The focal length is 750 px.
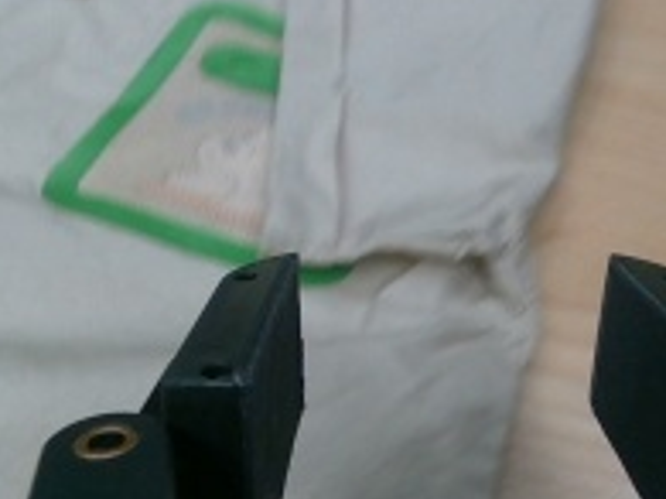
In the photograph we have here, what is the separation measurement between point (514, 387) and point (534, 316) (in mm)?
21

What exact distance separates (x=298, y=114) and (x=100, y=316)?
0.278 feet

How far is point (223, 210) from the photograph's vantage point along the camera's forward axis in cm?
20.6

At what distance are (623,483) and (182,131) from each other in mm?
154

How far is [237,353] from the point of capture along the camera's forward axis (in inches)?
3.04

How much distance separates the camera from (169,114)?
0.23 metres

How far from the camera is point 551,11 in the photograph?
0.24 m

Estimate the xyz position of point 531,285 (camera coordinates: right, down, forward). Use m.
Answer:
(0.051, 0.009, 0.189)

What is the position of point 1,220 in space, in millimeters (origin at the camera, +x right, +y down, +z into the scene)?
(-89, -8, 206)

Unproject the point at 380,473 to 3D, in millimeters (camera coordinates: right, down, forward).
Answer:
(11, 49, 159)

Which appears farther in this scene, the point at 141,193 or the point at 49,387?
the point at 141,193

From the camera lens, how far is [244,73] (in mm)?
241

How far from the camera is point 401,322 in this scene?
0.599 feet

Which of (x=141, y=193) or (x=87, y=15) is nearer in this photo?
(x=141, y=193)

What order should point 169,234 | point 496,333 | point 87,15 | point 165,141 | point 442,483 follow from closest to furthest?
1. point 442,483
2. point 496,333
3. point 169,234
4. point 165,141
5. point 87,15

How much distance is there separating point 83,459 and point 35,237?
5.82 inches

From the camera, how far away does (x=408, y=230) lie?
7.78 inches

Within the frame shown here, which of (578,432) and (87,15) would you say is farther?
(87,15)

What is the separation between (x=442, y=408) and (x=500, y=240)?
48 mm

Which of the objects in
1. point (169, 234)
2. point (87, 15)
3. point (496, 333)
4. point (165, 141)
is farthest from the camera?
point (87, 15)

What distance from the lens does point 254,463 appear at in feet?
0.24

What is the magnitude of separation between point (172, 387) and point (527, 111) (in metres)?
0.17

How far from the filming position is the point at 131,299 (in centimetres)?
18.7
